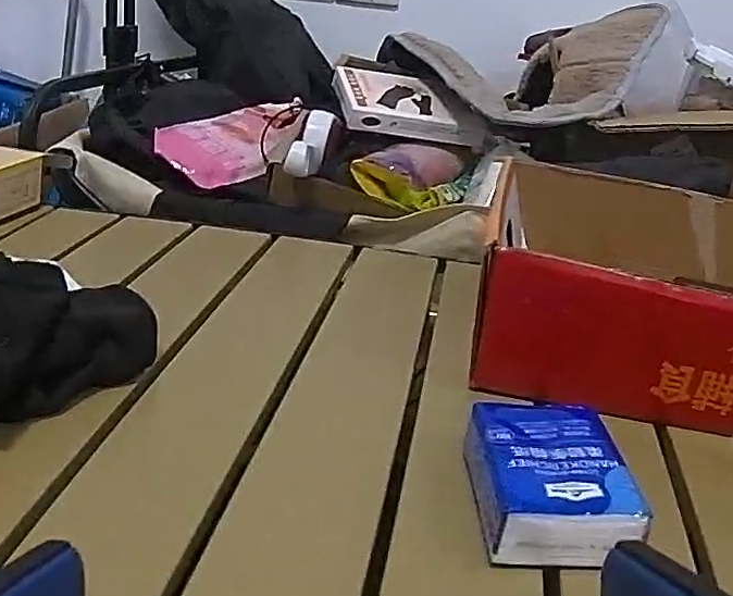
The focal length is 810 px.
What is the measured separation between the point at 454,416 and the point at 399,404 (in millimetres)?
25

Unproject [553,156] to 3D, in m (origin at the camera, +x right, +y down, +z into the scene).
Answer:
(0.162, -0.124, 0.688)

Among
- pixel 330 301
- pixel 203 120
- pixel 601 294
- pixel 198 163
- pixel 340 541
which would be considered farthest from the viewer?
pixel 203 120

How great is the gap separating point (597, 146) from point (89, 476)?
1.773 feet

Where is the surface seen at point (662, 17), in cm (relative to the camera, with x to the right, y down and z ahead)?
(32.1, -30.7, 80.5)

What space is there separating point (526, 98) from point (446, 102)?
0.183 metres

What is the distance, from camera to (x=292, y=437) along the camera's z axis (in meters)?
0.334

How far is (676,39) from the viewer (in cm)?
80.2

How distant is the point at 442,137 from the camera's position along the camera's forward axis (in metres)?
0.742

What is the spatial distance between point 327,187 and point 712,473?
413 mm

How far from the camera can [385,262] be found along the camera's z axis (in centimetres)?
55.2

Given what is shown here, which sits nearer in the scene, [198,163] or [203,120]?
[198,163]

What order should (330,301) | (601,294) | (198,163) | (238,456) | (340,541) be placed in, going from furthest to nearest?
(198,163)
(330,301)
(601,294)
(238,456)
(340,541)

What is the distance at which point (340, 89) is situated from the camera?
763mm

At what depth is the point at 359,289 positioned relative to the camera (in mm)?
499

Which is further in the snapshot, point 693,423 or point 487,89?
point 487,89

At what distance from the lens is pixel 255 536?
0.884 ft

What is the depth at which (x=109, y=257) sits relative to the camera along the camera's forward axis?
1.688ft

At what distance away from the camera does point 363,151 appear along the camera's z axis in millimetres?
719

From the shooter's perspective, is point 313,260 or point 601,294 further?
point 313,260

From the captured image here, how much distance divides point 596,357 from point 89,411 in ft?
0.753

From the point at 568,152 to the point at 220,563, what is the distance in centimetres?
52.5

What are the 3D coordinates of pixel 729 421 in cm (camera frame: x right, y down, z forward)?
(17.6, 5.8, 36.4)
